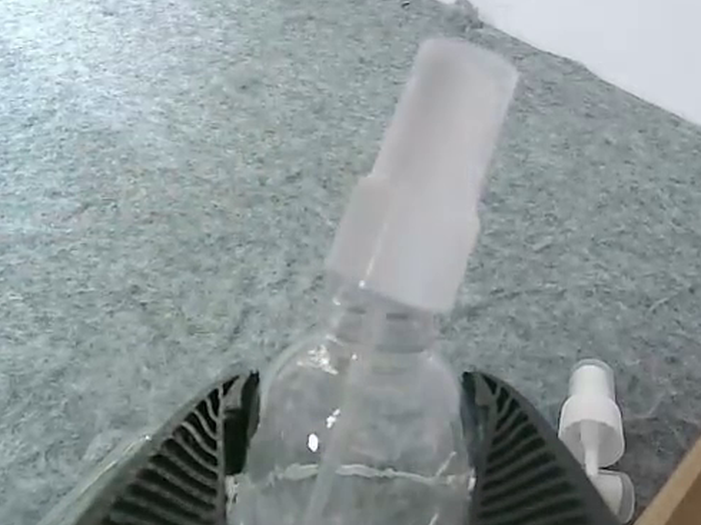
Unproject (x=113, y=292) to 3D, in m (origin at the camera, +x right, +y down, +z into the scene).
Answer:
(-0.114, 0.014, 0.318)

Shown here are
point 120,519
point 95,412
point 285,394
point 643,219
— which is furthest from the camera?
point 643,219

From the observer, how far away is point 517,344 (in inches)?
12.69

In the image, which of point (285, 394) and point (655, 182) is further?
point (655, 182)

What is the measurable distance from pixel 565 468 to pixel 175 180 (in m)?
0.314

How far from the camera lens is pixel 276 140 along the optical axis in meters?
0.398

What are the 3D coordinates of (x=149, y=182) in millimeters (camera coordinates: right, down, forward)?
(-113, -45, 370)

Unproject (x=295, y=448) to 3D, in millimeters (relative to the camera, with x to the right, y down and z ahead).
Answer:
(-11, 36, 127)

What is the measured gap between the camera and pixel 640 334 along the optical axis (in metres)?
0.332

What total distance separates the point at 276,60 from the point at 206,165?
0.127 m

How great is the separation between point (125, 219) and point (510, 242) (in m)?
0.213

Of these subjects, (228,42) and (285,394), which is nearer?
(285,394)

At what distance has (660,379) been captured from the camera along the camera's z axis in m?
0.313

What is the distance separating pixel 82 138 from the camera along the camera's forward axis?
0.400 meters

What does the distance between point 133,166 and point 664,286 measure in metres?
0.311

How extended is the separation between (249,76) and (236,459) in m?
0.376

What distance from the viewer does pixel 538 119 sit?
456 millimetres

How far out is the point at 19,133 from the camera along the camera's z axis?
40.2 cm

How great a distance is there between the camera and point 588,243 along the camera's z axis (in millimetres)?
374

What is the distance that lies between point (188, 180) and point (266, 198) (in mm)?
47

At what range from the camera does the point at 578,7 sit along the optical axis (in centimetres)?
49.3

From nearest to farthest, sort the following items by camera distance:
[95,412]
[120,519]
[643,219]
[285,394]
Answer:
[120,519]
[285,394]
[95,412]
[643,219]

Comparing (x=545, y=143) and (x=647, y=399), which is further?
(x=545, y=143)
